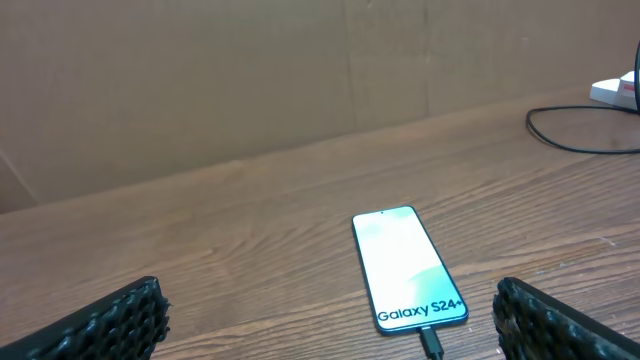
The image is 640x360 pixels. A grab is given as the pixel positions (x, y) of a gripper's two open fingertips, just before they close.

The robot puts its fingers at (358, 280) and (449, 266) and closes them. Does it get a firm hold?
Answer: Yes

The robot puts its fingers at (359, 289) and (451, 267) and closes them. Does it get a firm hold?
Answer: Yes

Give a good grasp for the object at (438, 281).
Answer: [[356, 270], [444, 254]]

